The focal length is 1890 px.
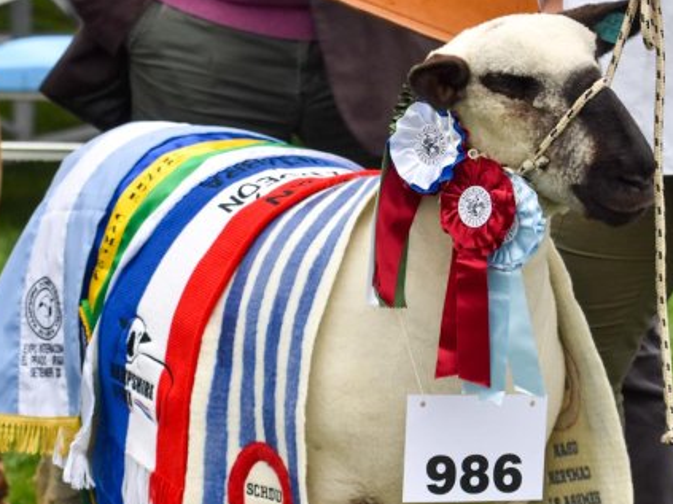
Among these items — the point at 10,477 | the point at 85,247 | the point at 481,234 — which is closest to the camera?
the point at 481,234

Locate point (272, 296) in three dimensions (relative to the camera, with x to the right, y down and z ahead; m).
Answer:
(-0.11, 0.08, 3.22)

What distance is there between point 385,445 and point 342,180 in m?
0.59

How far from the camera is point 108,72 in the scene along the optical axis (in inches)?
182

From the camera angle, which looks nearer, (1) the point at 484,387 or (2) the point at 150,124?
(1) the point at 484,387

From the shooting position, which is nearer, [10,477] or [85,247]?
[85,247]

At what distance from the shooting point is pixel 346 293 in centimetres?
318

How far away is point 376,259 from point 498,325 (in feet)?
0.75

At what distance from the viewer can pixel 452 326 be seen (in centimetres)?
308

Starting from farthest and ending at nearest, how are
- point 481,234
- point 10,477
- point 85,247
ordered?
point 10,477
point 85,247
point 481,234

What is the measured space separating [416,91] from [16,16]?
8.32 metres

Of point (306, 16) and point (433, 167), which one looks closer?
point (433, 167)

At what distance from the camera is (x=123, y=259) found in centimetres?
362

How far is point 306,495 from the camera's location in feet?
10.3

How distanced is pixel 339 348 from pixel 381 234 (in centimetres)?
20

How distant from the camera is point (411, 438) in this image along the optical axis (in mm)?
3108

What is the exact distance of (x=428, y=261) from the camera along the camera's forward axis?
317 centimetres

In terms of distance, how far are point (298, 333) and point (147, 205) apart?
652mm

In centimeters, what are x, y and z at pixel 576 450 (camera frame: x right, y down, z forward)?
(45, 37, 349)

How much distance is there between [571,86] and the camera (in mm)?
3096

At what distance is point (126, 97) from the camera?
4.71 meters

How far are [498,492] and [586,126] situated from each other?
646 mm

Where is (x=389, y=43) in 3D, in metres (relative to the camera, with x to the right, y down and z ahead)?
(0.12, -0.48, 4.37)
